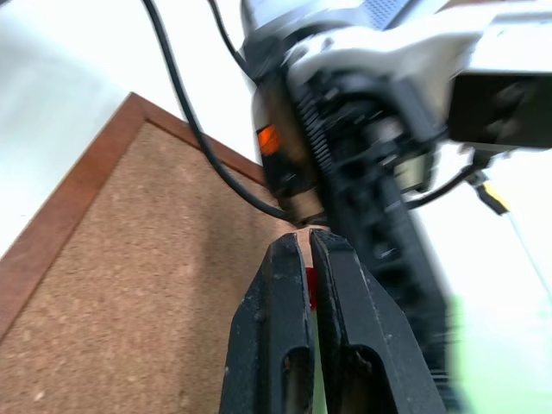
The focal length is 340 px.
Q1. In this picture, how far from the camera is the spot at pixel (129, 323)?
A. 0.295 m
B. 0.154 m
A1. B.

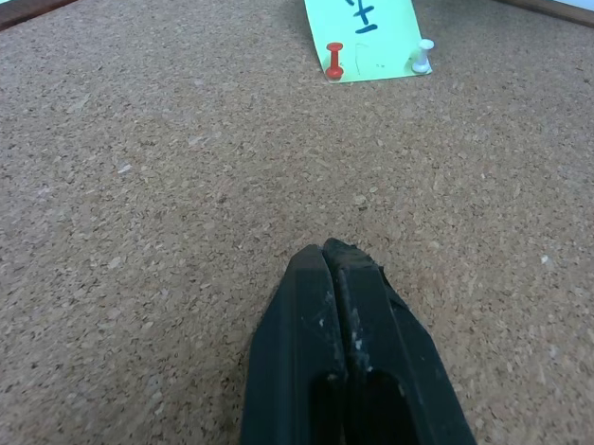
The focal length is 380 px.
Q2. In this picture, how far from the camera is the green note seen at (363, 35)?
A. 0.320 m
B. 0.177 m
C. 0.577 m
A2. B.

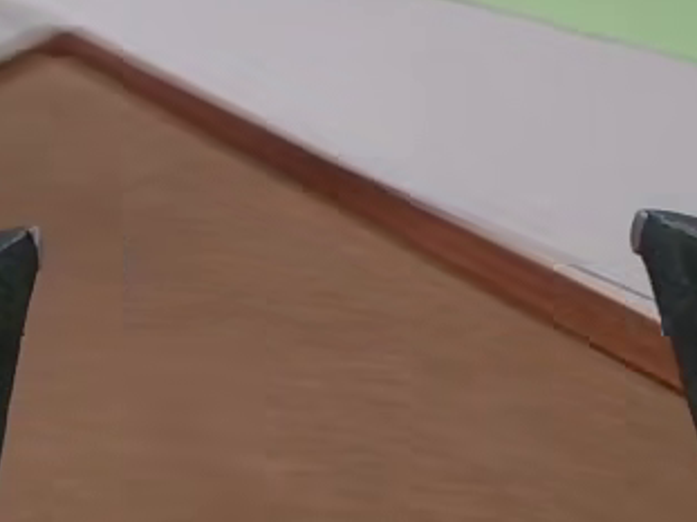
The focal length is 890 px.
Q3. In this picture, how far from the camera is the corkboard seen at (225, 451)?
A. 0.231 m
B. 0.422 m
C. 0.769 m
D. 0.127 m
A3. A.

